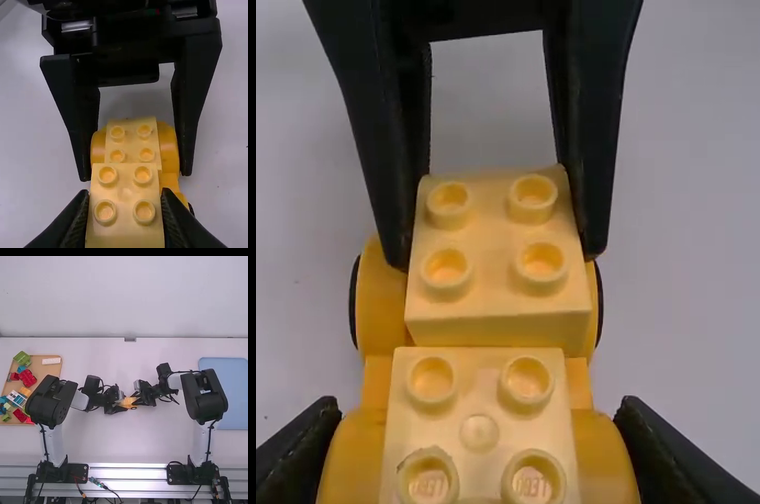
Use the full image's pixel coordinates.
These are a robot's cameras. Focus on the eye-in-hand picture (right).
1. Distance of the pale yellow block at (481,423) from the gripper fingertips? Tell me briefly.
Roughly 0.026 metres.
